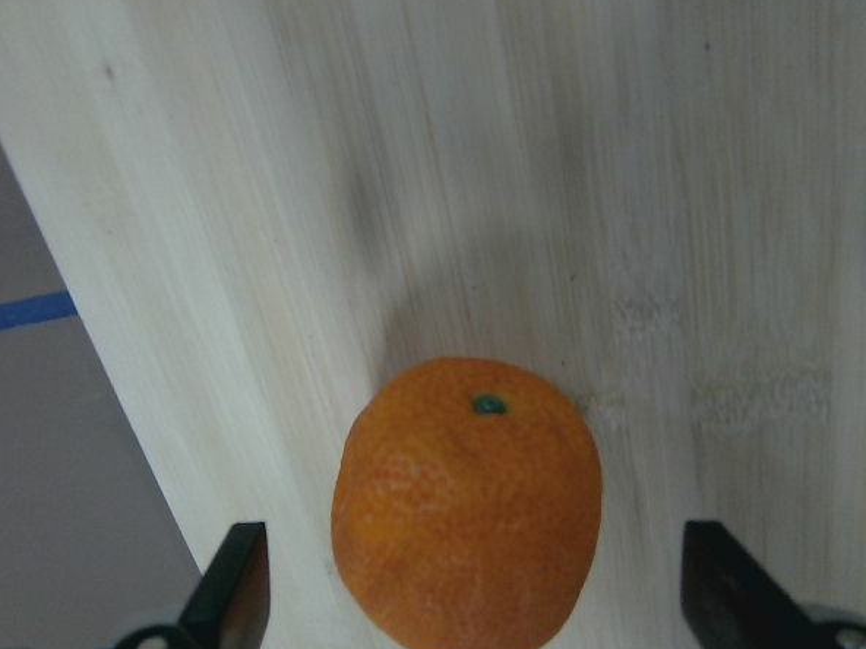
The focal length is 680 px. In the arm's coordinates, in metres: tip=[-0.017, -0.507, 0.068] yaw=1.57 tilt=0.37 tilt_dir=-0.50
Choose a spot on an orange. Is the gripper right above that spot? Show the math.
Orange: pixel (467, 496)
Going straight down, the gripper lands at: (457, 535)
Error right in the picture ≈ 0.001 m
Error up in the picture ≈ 0.007 m
Picture right, in the arm's axes = (cos(yaw), sin(yaw)) = (cos(1.57), sin(1.57)) = (0.001, 1.000)
Picture up, in the arm's axes = (-sin(yaw), cos(yaw)) = (-1.000, 0.001)
Move = error right × picture right + error up × picture up = 0.001 × (0.001, 1.000) + 0.007 × (-1.000, 0.001) = (-0.007, 0.001) m
New position = tip + move = (-0.017, -0.507) + (-0.007, 0.001) = (-0.024, -0.506) m
Distance to move = √((-0.007)² + 0.001²) = 0.007 m
Lined up (within 0.02 m)? 0.007 < 0.02, so yes
